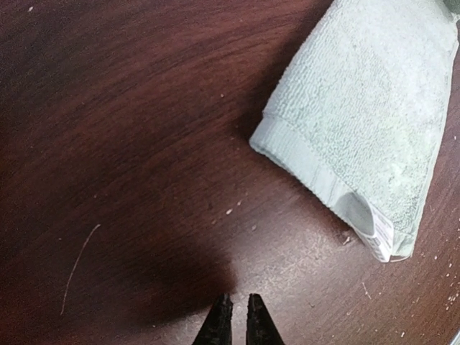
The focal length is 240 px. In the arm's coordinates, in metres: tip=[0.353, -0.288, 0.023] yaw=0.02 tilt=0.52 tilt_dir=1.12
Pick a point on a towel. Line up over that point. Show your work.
Towel: at (353, 121)
Spot straight below the gripper: (231, 292)
Gap right in the picture: about 0.062 m
Gap up in the picture: about 0.085 m
Picture right, in the arm's axes = (cos(yaw), sin(yaw)) = (cos(0.02), sin(0.02)) = (1.000, 0.020)
Picture up, in the arm's axes = (-sin(yaw), cos(yaw)) = (-0.020, 1.000)
Move = gap right * picture right + gap up * picture up = 0.062 * (1.000, 0.020) + 0.085 * (-0.020, 1.000) = (0.060, 0.086) m
Goal = tip + move = (0.353, -0.288) + (0.060, 0.086) = (0.413, -0.202) m
Length of the move = sqrt(0.060^2 + 0.086^2) = 0.105 m
Already lined up (within 0.02 m)? 0.105 >= 0.02, so no
